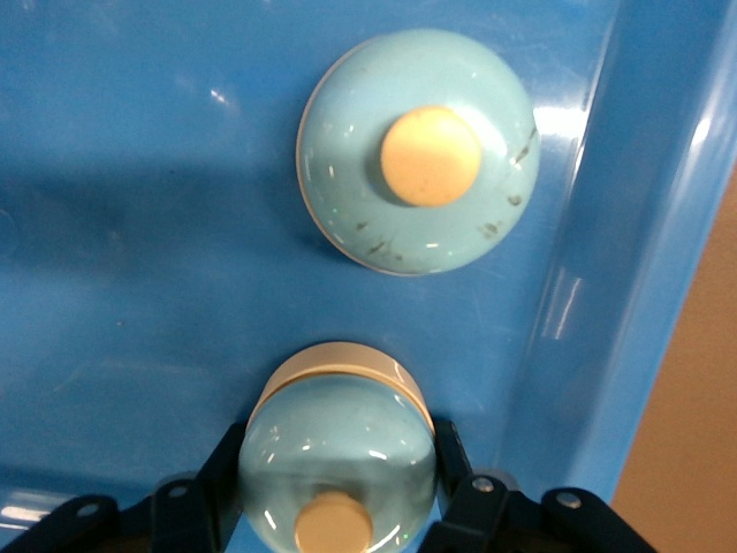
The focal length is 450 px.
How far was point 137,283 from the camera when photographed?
0.459ft

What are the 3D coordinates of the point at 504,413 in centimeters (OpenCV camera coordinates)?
(4.6, 4.6, 15.2)

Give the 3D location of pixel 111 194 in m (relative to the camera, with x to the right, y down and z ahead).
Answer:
(-0.078, -0.025, 0.133)

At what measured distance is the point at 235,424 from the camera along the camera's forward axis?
151mm

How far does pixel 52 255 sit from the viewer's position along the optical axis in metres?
0.138

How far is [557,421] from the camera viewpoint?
131 millimetres

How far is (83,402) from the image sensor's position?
0.494ft

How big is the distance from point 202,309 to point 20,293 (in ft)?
0.191

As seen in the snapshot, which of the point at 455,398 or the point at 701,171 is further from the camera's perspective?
the point at 455,398

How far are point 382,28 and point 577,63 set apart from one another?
55mm

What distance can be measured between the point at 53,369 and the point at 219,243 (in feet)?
0.240

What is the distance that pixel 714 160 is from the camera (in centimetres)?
10.3

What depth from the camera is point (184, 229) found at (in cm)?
13.6

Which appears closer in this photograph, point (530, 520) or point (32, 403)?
point (530, 520)

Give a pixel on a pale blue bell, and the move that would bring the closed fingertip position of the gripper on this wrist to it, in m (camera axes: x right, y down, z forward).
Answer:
(335,444), offset (0.002, -0.017, -0.050)

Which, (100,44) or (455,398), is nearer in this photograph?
(100,44)

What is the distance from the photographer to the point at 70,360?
0.481 ft

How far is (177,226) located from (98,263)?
0.094 ft
